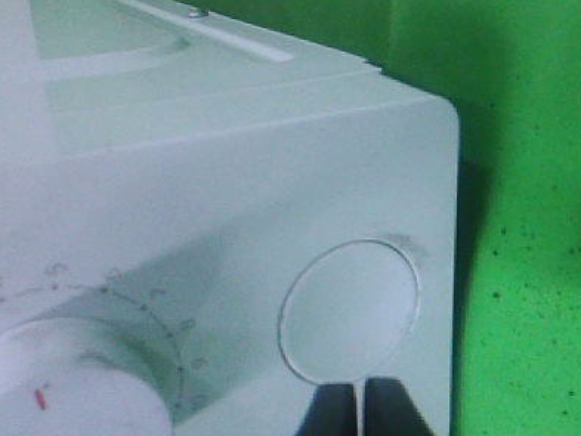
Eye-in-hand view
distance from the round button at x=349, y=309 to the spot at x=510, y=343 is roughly 1.6 inches
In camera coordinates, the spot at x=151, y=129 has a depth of 5.6 inches.
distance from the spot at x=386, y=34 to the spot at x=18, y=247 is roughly 4.5 inches
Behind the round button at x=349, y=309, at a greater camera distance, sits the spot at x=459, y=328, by 1.0 inches.
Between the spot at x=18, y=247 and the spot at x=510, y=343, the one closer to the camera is the spot at x=18, y=247.
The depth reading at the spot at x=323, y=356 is 6.2 inches.
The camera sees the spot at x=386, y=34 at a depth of 7.8 inches.
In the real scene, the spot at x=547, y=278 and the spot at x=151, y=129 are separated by 3.4 inches, point to point.
